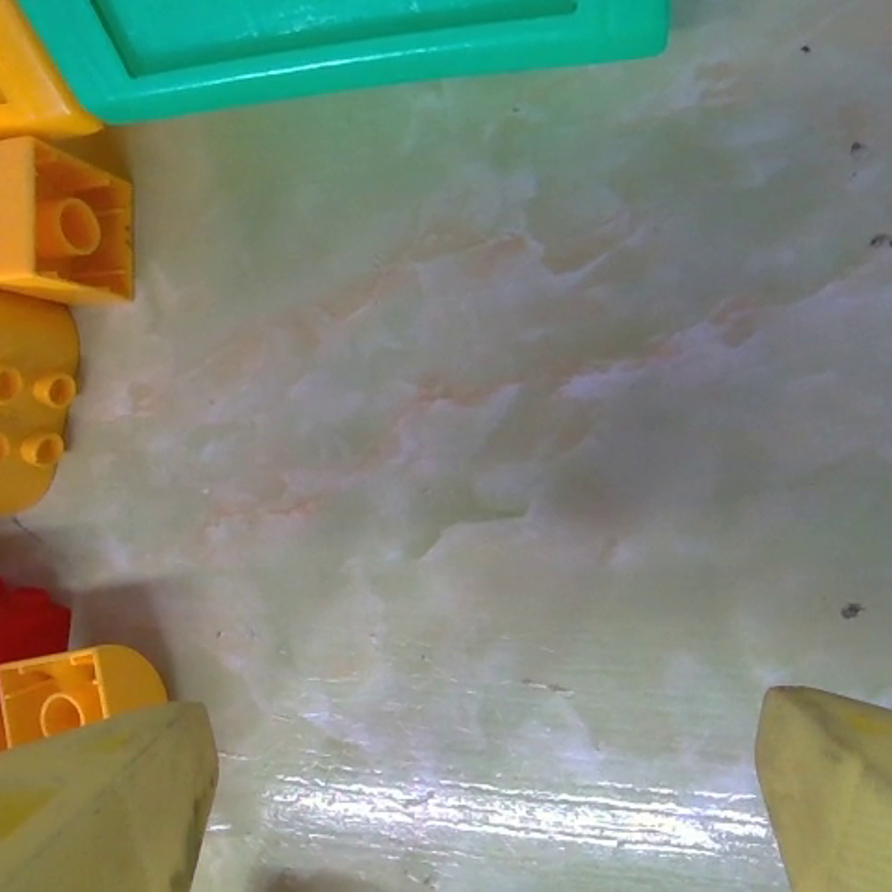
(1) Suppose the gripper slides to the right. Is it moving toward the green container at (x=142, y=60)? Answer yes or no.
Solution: no
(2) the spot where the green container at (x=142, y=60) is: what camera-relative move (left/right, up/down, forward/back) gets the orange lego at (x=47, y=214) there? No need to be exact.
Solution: right: 3 centimetres, then up: 2 centimetres, then back: 2 centimetres
